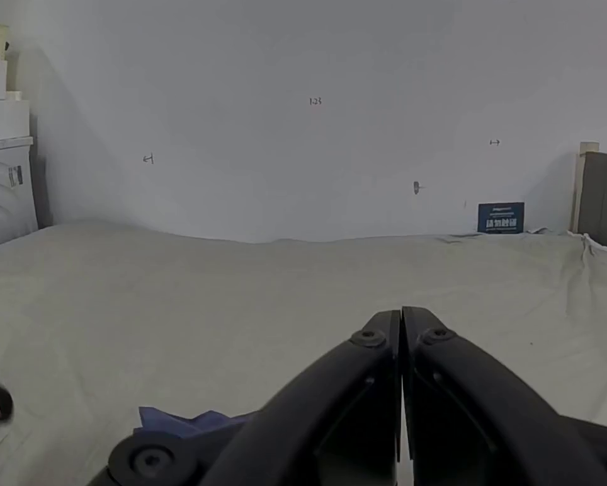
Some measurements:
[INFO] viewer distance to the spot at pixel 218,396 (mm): 529
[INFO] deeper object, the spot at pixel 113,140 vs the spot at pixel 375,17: spot at pixel 113,140
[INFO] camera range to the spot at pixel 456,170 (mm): 1101
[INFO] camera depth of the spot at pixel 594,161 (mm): 853
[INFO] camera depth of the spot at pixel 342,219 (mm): 1220
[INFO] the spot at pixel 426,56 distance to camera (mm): 995
